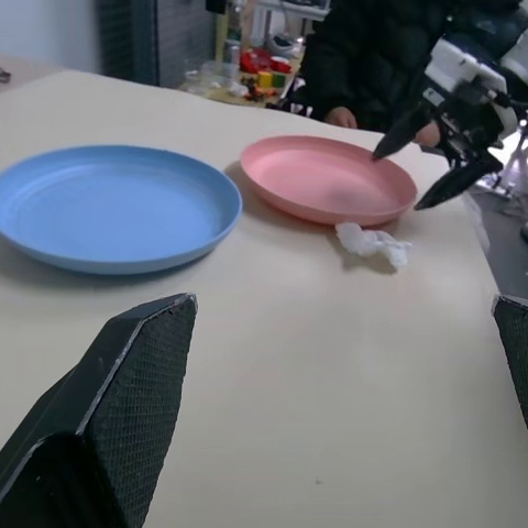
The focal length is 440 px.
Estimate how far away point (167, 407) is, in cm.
8.3
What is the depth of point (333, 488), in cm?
20.0
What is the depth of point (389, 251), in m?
0.35
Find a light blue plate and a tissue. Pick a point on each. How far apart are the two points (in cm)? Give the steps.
Light blue plate: at (88, 209), depth ≈ 34.4 cm
Tissue: at (362, 242), depth ≈ 36.4 cm
Offset across the image ≈ 22.1 cm
Depth offset = 36.4 - 34.4 = 2.0 cm
Distance = sqrt(offset across the image^2 + depth offset^2) = sqrt(22.1^2 + 2.0^2) = 22.2 cm
